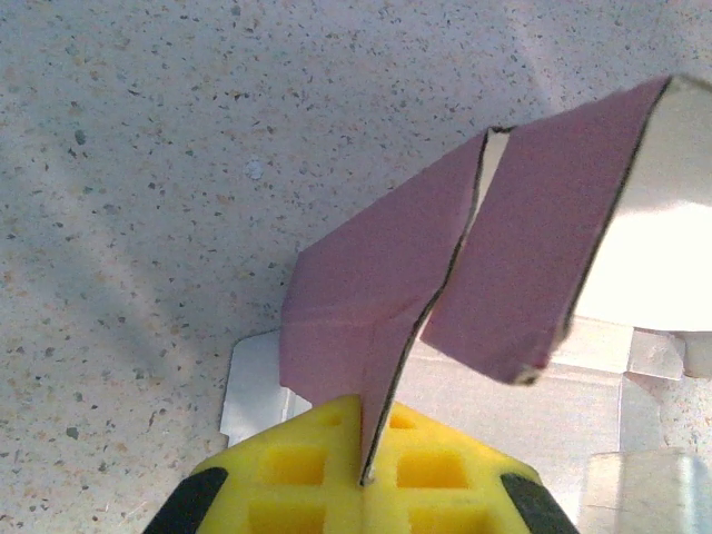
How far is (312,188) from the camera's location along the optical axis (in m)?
0.190

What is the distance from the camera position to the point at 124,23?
169 mm

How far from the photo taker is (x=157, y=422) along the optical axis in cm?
15.7

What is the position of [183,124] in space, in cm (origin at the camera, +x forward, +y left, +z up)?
(17.3, 6.9, 5.7)

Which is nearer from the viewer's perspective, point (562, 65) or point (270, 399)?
point (270, 399)

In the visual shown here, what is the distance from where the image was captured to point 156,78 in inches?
6.73

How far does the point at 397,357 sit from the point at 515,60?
233mm

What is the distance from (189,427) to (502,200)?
0.471ft

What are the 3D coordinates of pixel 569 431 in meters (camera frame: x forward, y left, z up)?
(0.225, -0.112, -0.086)

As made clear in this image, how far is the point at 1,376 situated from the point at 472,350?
15.6 cm

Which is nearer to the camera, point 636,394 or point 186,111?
point 186,111

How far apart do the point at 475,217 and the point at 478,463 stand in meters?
0.039

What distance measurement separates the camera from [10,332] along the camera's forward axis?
144 mm

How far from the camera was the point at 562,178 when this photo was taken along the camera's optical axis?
6.0 centimetres

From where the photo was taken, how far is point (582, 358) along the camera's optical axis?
231 millimetres

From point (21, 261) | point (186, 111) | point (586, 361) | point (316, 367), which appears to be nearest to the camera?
point (316, 367)

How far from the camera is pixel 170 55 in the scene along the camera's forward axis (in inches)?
6.85

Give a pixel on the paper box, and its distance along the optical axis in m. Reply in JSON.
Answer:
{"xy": [523, 256], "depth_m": 0.062}
